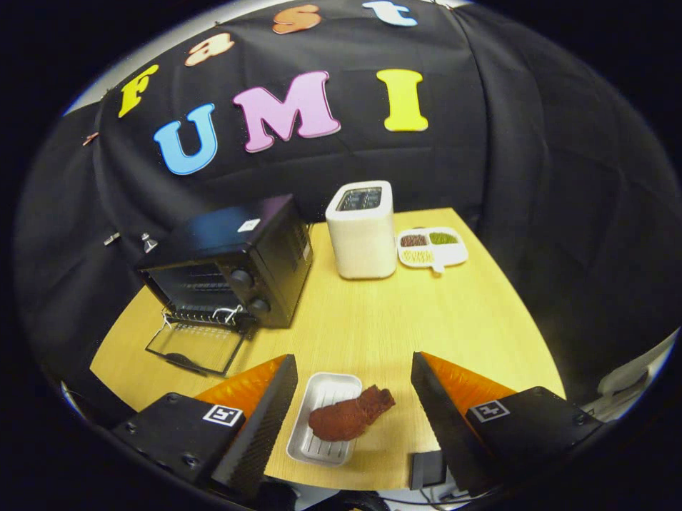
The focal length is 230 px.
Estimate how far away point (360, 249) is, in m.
0.434
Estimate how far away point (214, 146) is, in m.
0.677
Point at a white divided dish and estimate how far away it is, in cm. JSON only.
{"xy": [446, 255], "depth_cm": 45.8}
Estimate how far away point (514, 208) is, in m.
0.754
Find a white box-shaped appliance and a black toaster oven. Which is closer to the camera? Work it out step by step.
White box-shaped appliance: at (360, 208), depth ≈ 39.9 cm
Black toaster oven: at (224, 272), depth ≈ 31.0 cm
Comparison: 31.0 < 39.9
Answer: black toaster oven
